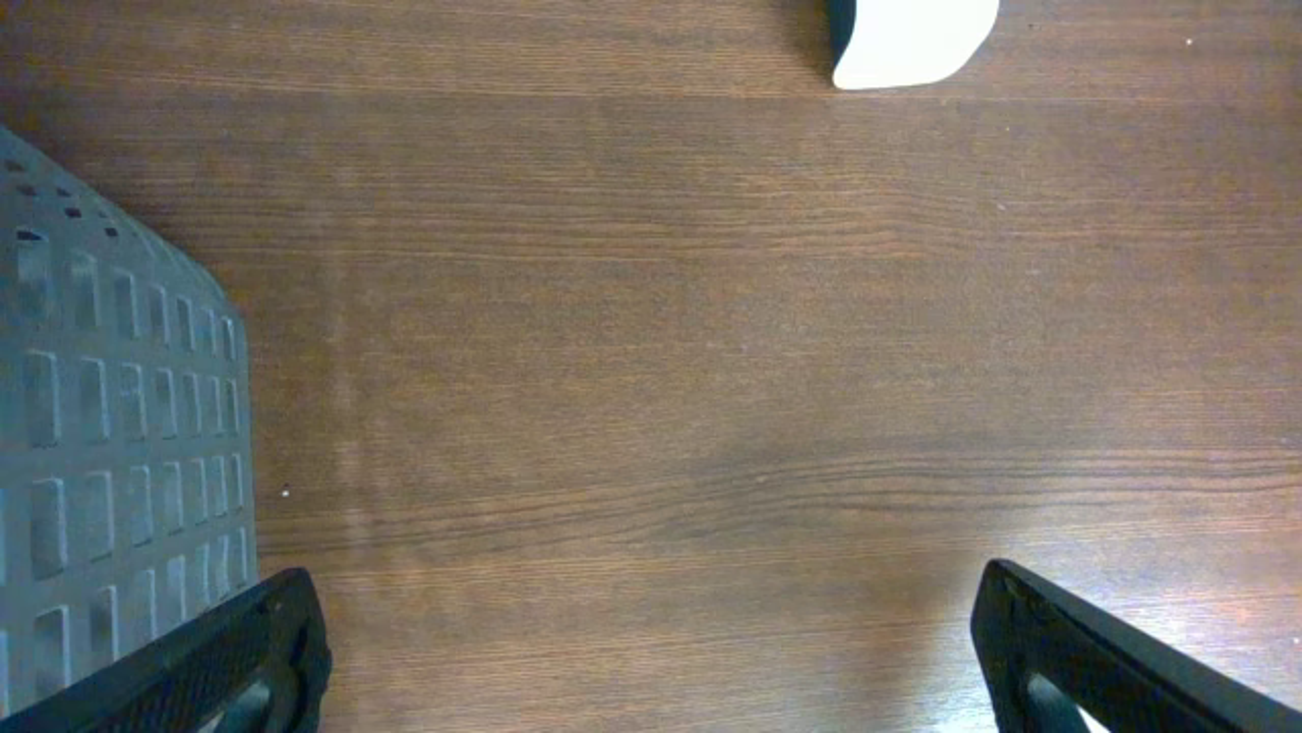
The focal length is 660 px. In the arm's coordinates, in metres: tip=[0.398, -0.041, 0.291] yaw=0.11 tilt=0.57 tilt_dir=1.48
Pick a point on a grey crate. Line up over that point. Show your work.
Grey crate: pixel (129, 550)
Spot straight below the gripper: (586, 477)
Gap right in the image ≈ -0.164 m
Gap up in the image ≈ -0.017 m
Image right, in the arm's axes = (cos(yaw), sin(yaw)) = (cos(0.11), sin(0.11)) = (0.994, 0.110)
Image up, in the arm's axes = (-sin(yaw), cos(yaw)) = (-0.110, 0.994)
Move = gap right * image right + gap up * image up = -0.164 * (0.994, 0.110) + (-0.017) * (-0.110, 0.994) = (-0.161, -0.035) m
Goal = tip + move = (0.398, -0.041) + (-0.161, -0.035) = (0.237, -0.076) m
Distance to move = sqrt((-0.161)^2 + (-0.035)^2) = 0.165 m
Lined up already (within 0.02 m)? 0.165 >= 0.02, so no
